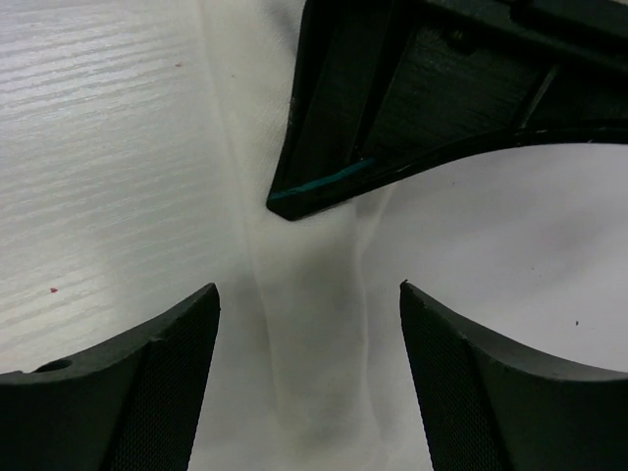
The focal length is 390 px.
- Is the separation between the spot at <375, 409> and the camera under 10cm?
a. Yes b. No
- b.
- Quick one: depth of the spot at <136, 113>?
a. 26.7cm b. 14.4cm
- b.
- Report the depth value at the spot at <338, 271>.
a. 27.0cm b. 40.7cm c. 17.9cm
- c.
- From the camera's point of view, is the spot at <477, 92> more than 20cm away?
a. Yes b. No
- b.
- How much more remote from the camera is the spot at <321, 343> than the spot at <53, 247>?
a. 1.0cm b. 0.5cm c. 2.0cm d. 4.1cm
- d.
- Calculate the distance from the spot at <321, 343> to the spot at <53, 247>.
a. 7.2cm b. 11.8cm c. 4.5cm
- b.
